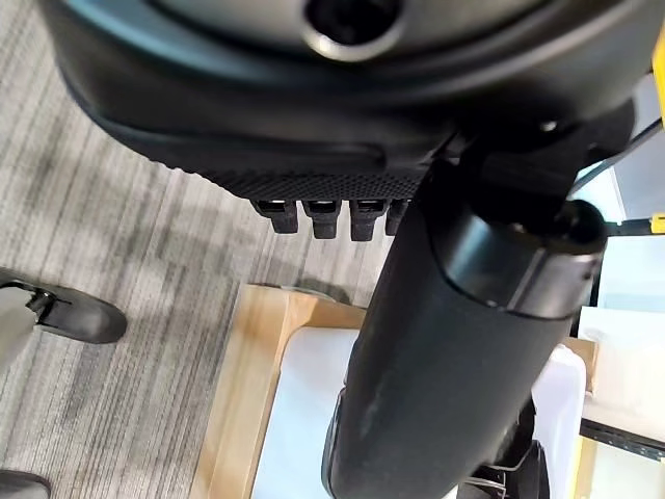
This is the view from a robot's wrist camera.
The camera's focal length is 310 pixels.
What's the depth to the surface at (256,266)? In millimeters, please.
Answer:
Estimated at 630 mm.
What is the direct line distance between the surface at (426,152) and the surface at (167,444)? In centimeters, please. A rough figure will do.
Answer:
The distance is about 67 cm.
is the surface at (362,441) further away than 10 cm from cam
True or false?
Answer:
false
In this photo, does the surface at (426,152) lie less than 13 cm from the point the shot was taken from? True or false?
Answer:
true
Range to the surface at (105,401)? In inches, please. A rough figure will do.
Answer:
Maybe 19 in.
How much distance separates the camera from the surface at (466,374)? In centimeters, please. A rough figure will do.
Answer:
It's about 6 cm away.
